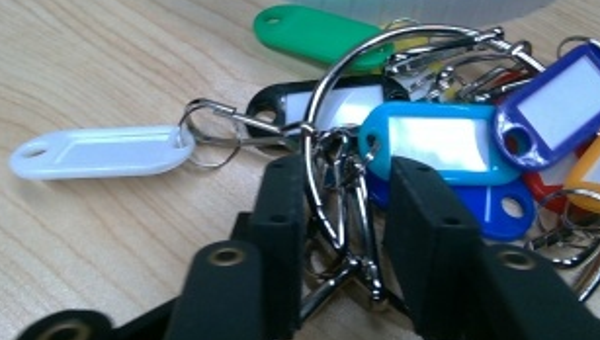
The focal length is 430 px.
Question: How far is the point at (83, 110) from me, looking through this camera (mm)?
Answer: 130mm

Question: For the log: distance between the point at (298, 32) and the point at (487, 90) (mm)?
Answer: 61mm

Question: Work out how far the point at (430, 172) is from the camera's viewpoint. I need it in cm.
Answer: 8.6cm

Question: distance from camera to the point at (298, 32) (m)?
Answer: 0.137m

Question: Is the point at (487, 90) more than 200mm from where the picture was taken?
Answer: no

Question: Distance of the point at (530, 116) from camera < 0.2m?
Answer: yes

